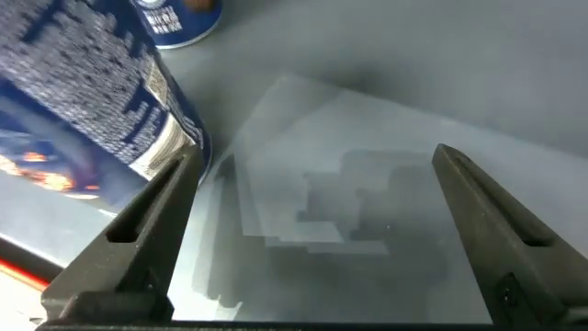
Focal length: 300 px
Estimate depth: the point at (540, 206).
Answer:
about 143 mm
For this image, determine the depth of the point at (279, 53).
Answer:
about 181 mm
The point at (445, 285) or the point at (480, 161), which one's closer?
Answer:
the point at (445, 285)
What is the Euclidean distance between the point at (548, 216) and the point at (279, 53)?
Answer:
about 165 mm
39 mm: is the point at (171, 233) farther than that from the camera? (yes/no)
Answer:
yes
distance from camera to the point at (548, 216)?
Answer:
about 141 mm
